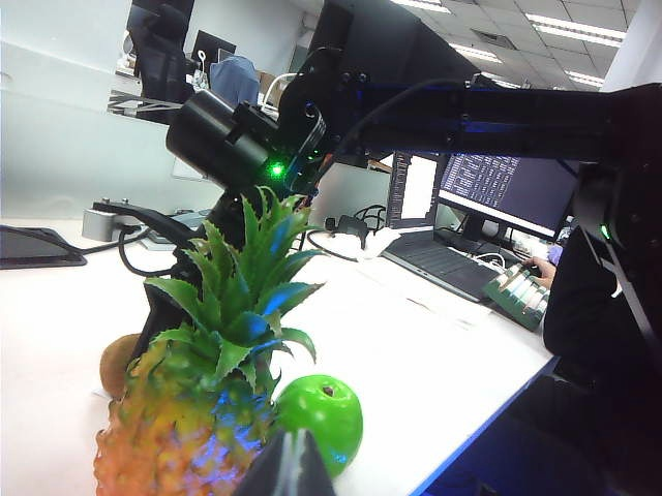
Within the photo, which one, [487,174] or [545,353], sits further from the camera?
[487,174]

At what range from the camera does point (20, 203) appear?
63.1cm

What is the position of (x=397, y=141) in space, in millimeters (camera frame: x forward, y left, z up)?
(345, -42, 80)

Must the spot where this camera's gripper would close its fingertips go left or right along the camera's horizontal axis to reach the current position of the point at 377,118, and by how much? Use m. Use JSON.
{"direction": "right", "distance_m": 0.036}

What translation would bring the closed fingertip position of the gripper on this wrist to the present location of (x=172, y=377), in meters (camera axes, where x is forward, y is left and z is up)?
(0.165, 0.083, -0.033)

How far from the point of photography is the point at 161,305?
1.104 ft

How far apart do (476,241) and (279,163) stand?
1365mm

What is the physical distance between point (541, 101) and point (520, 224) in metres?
1.302

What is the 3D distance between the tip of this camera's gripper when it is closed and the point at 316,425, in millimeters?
273

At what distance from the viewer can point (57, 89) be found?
720mm

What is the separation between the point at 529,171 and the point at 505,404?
1.031m

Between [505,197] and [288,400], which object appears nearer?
[288,400]

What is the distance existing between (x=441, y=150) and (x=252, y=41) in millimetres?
5635

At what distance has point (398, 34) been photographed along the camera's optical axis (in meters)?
1.255

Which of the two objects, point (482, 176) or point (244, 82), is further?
point (244, 82)

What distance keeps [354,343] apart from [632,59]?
3.846 meters

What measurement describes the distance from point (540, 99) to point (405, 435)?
0.335 m

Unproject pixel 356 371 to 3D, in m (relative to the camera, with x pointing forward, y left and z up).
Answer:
(0.558, -0.019, -0.146)

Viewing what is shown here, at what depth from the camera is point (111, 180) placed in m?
0.709

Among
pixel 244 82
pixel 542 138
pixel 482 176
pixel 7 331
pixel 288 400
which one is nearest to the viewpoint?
pixel 542 138

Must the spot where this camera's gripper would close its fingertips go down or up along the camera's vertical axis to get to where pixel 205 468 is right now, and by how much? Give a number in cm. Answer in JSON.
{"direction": "down", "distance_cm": 8.3}

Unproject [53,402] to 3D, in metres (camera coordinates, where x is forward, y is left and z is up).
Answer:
(0.360, 0.219, -0.117)

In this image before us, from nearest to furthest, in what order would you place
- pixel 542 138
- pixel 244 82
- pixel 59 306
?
pixel 542 138
pixel 59 306
pixel 244 82

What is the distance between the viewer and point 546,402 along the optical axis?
1025mm

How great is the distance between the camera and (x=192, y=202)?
0.829m

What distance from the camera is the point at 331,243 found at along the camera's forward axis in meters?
1.026

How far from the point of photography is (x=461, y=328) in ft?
2.710
